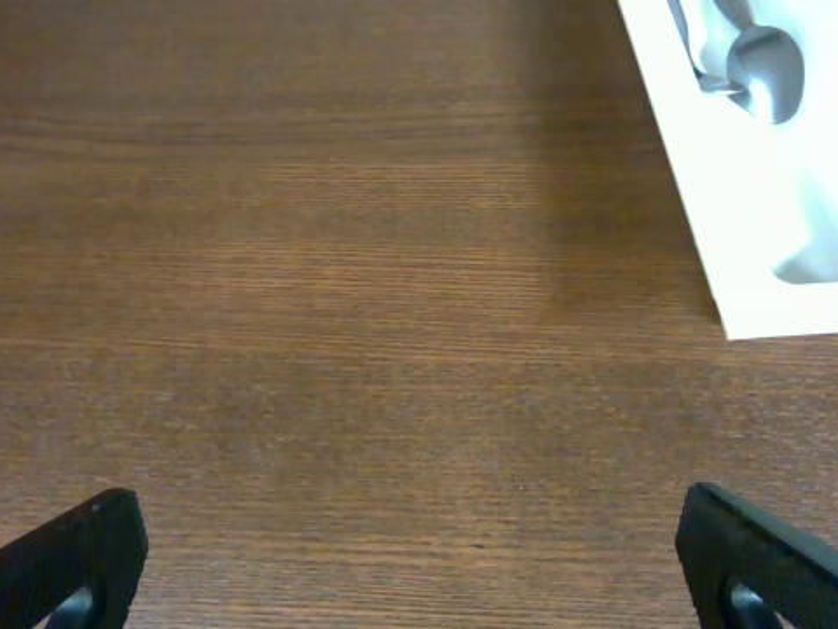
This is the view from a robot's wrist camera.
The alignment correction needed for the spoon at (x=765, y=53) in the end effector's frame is 16 cm to the right and 7 cm up.
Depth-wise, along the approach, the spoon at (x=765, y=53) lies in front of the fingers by 21 cm.
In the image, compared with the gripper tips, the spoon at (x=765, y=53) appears higher.
